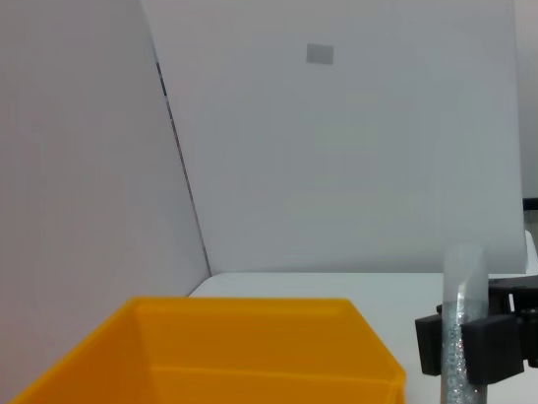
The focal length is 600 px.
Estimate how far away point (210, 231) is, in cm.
78.0
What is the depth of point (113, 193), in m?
0.625
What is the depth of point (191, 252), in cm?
75.7
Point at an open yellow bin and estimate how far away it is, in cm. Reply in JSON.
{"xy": [196, 380], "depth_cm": 47.5}
